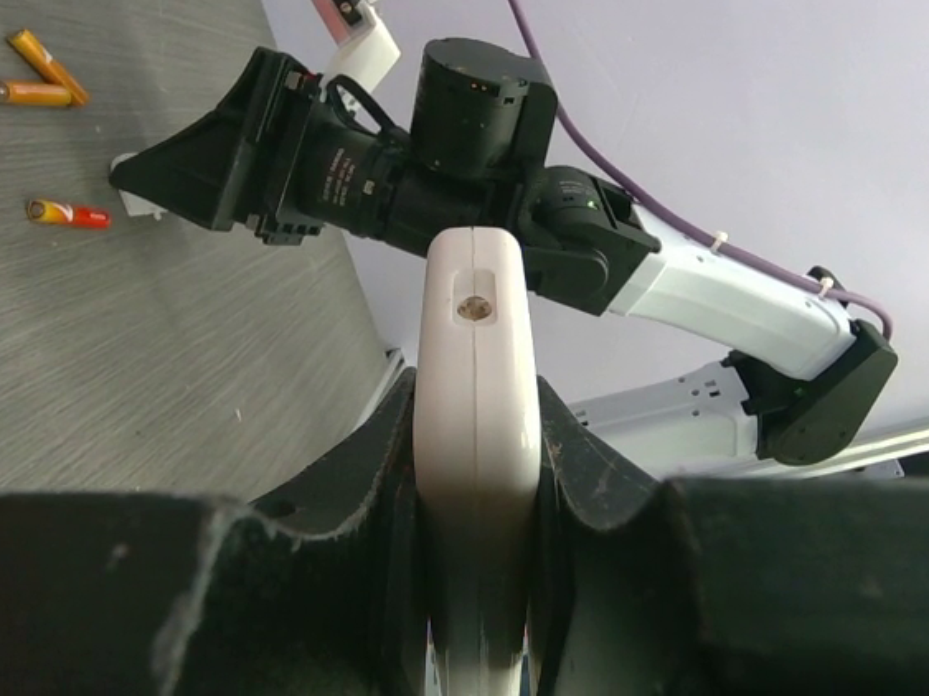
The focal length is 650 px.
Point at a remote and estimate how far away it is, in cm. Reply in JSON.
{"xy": [477, 350], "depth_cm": 8.6}
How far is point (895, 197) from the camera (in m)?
0.76
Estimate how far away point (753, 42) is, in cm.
72.5
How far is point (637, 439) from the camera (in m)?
0.49
